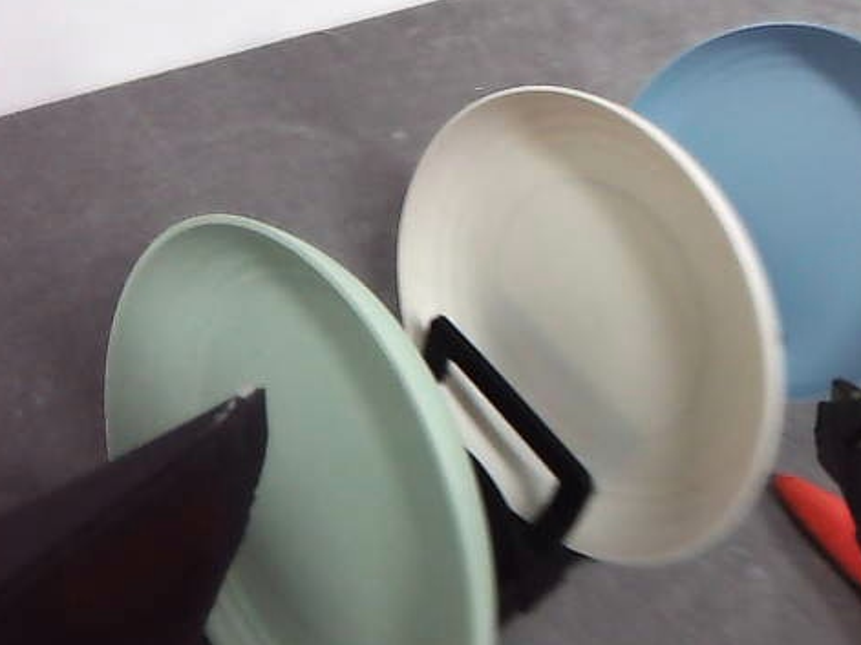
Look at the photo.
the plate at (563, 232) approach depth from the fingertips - 22 centimetres
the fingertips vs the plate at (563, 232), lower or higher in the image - lower
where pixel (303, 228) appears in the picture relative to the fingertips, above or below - above
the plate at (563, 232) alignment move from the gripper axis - right: 1 centimetre and down: 5 centimetres
